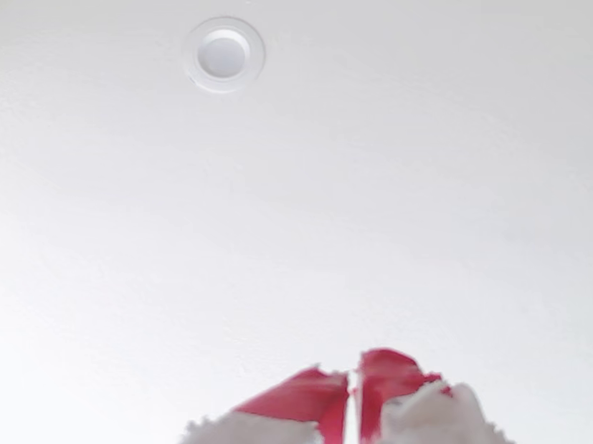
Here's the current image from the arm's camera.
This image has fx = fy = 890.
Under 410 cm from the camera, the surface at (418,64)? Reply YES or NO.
YES.
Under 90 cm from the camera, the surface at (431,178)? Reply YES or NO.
NO.
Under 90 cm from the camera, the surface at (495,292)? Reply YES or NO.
NO.
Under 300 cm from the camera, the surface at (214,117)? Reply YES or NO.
YES.
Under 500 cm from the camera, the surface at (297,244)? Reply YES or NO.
YES.
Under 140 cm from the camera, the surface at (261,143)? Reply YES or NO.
NO.
